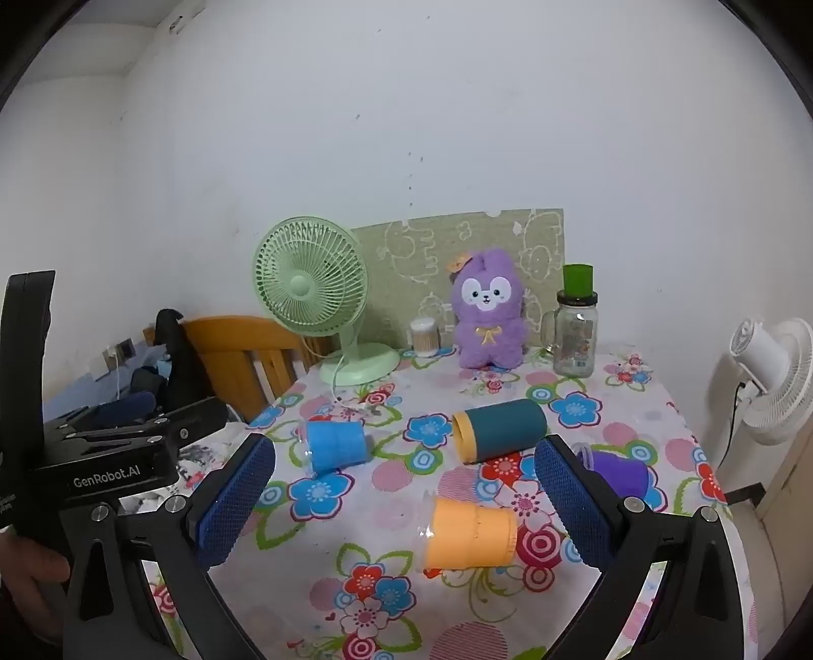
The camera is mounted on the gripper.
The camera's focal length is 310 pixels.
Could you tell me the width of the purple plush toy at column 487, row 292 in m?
0.124
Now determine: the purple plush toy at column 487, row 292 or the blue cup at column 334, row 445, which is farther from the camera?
purple plush toy
